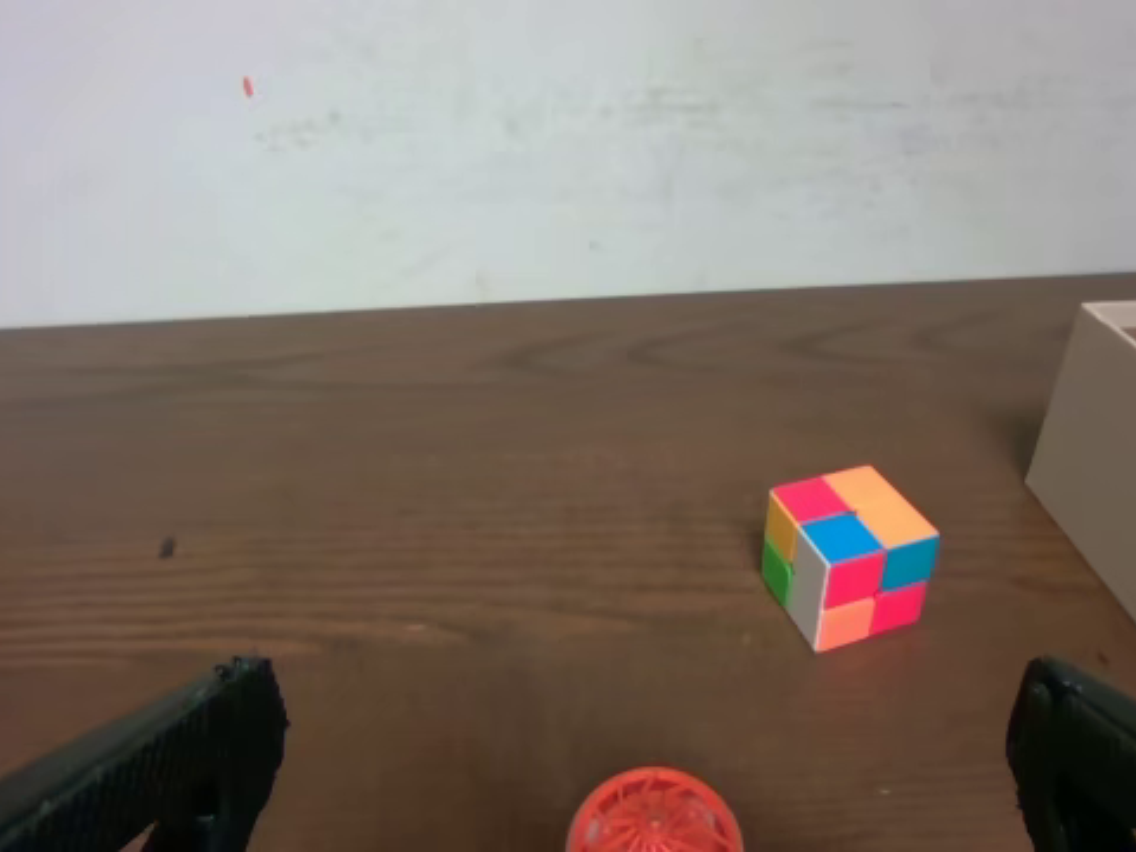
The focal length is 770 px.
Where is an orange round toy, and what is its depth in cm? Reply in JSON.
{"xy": [652, 812], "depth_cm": 22.9}
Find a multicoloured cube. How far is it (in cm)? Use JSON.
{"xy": [850, 543], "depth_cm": 29.2}
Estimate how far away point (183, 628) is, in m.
0.329
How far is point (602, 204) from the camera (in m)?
0.573
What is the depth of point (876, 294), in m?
0.611
